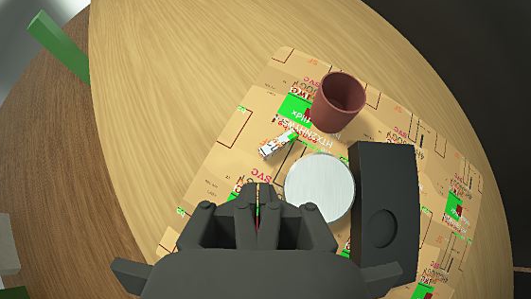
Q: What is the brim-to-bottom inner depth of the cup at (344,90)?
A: 6.1 centimetres
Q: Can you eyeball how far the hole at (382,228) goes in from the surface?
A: 0.8 centimetres
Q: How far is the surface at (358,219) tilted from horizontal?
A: 88°
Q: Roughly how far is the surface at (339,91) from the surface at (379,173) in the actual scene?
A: 12.1 centimetres
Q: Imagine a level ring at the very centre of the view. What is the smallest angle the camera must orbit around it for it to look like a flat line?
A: 73°
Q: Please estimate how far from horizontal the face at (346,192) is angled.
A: 0°
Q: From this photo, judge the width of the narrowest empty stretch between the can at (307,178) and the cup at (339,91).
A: 3.8 centimetres
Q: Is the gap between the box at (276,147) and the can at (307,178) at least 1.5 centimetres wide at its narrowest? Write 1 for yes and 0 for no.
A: 1
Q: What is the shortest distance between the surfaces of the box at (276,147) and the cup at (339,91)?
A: 3.3 centimetres
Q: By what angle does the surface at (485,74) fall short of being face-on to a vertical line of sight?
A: 90°
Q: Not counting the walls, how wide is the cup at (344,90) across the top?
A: 5.4 centimetres
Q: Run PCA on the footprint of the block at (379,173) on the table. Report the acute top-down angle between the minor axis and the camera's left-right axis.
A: 0°
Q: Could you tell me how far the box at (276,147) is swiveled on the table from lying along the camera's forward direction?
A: 55°
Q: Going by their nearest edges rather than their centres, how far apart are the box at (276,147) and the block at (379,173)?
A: 7.2 centimetres
